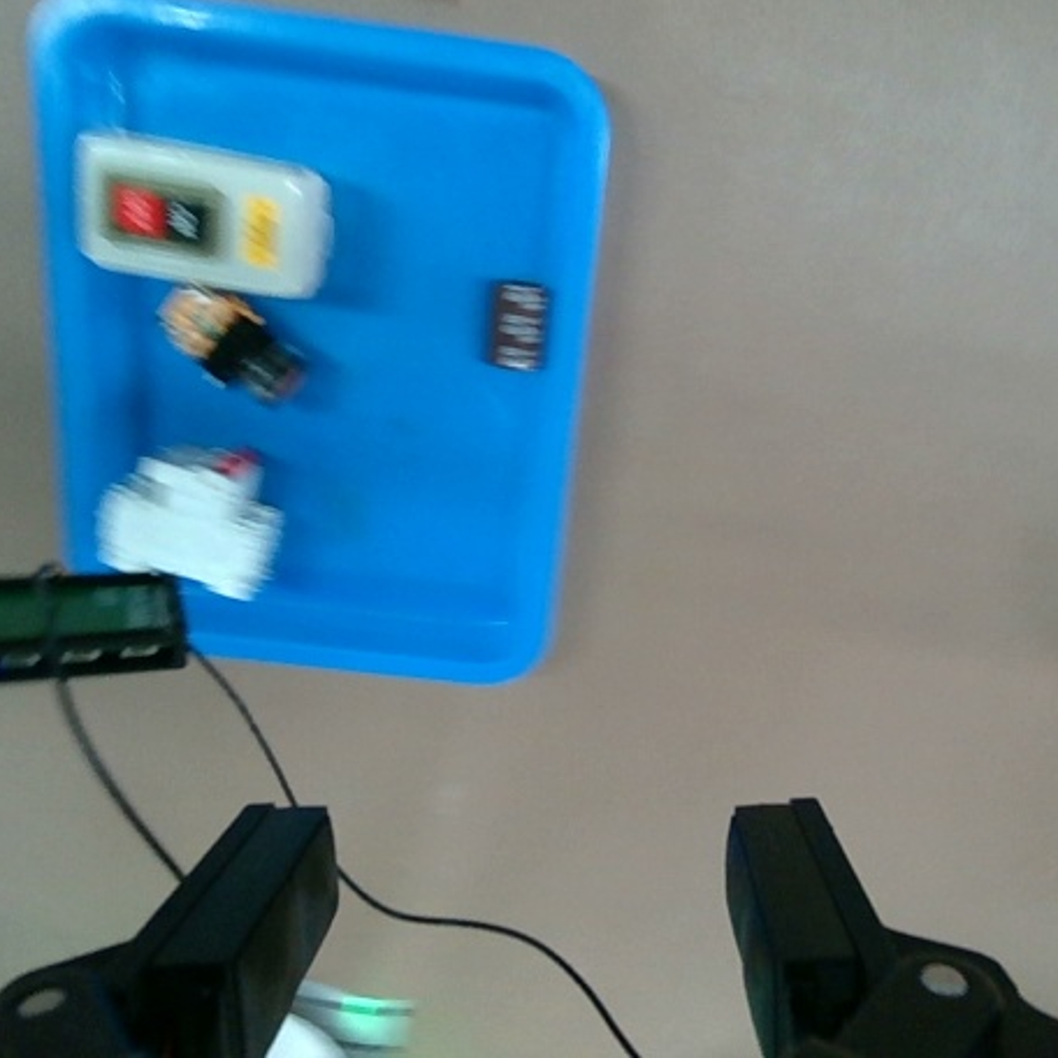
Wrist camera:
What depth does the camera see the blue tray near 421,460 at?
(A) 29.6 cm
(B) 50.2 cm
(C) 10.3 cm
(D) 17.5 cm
B
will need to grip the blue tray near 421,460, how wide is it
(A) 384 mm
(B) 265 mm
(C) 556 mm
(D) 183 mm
B
